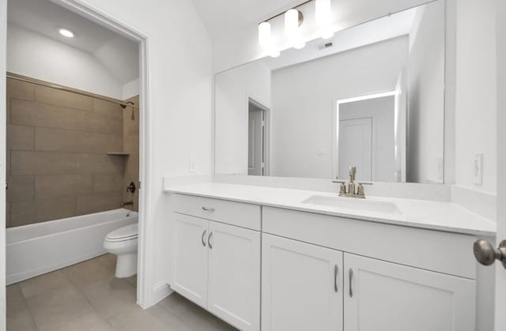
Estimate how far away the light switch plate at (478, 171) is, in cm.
82.4
